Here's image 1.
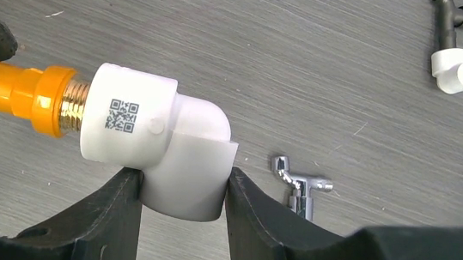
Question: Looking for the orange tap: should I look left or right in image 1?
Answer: left

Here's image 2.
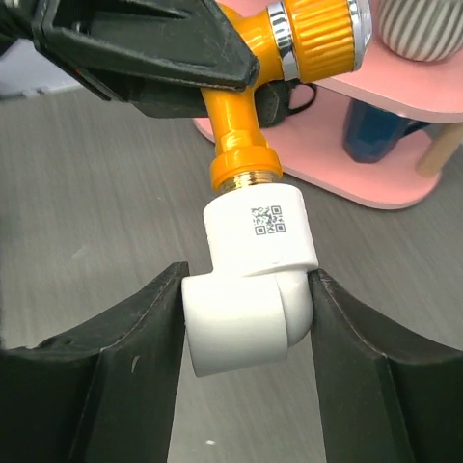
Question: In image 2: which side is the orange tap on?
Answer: right

